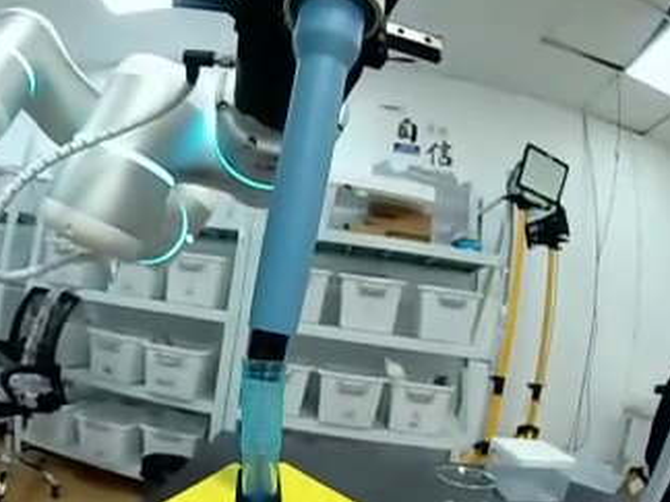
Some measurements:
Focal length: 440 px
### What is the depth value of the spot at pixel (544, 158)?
1.7 m, roughly.

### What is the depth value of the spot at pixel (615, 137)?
2.6 m, roughly.

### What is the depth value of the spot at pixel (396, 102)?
2.6 m, roughly.

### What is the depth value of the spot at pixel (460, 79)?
2.6 m, roughly.

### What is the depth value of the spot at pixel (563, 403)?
2.2 m, roughly.

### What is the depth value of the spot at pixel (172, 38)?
2.5 m, roughly.

